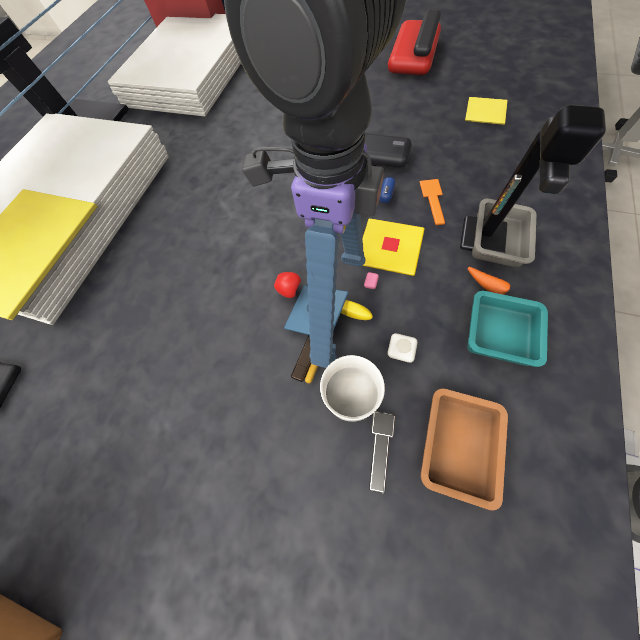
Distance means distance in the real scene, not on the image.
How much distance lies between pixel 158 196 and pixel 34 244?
0.965 ft

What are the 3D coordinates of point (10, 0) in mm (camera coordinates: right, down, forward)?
(-2883, -2976, 2679)

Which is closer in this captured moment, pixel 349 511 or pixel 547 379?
pixel 349 511

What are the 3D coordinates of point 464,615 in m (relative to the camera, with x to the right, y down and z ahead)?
(0.201, 0.411, 0.400)

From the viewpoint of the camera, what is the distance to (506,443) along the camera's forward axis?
47.7 cm

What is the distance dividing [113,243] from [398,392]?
2.524 ft

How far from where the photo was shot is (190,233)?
718 mm

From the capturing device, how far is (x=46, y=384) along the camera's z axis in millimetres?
594

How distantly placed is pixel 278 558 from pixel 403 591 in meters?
0.189

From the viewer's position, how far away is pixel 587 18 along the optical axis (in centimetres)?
92.0

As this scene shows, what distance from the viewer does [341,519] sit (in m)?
0.457

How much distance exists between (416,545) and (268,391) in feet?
1.108

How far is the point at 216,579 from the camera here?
44.1cm

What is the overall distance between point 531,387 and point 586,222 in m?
0.410

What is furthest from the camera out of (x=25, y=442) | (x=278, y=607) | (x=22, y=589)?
(x=25, y=442)

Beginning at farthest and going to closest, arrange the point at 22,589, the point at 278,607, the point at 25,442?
1. the point at 25,442
2. the point at 22,589
3. the point at 278,607

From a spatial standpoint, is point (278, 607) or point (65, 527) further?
point (65, 527)

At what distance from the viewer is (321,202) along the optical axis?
0.882 feet

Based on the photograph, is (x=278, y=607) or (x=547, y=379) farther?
(x=547, y=379)

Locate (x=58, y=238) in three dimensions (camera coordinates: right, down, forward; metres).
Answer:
(-0.569, -0.177, 0.626)

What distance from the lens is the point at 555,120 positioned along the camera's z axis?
35.7cm

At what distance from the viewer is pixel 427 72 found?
86.6 cm

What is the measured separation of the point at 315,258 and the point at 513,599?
1.778 ft
